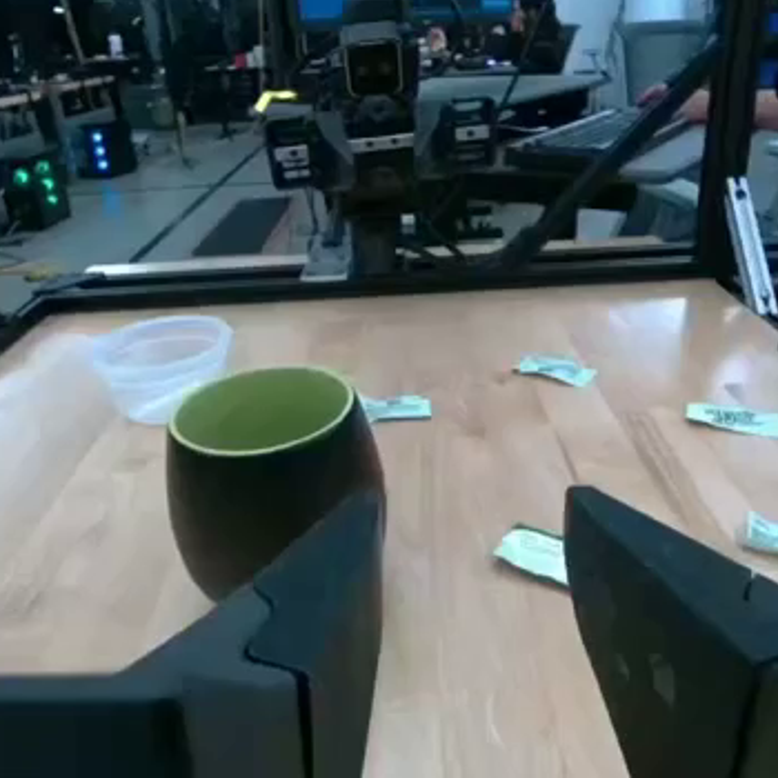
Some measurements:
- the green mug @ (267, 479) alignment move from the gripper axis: Left by 6.6 cm, down by 8.3 cm.
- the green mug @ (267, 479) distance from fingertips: 20.2 cm.
